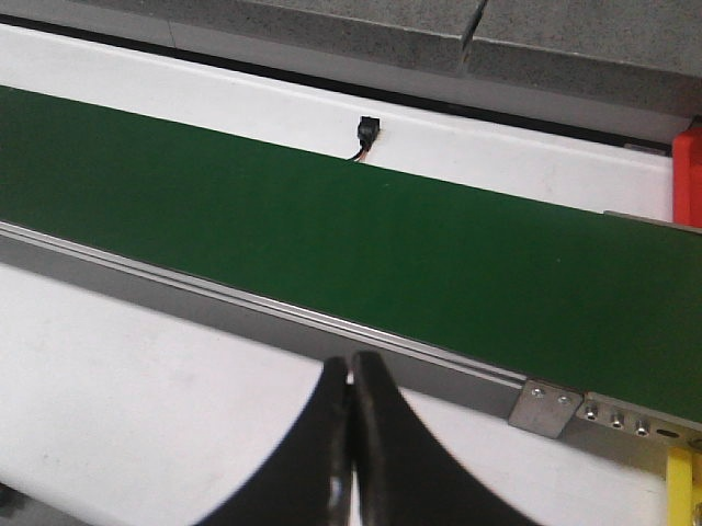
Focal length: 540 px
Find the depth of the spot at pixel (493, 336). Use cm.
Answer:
34.4 centimetres
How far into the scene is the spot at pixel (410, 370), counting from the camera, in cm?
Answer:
37.3 centimetres
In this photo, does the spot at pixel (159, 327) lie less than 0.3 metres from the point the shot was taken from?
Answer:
no
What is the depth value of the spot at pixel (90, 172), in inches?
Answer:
18.0 inches
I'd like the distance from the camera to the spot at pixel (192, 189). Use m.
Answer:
0.438 metres
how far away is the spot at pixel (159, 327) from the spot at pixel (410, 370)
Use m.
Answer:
0.208 metres
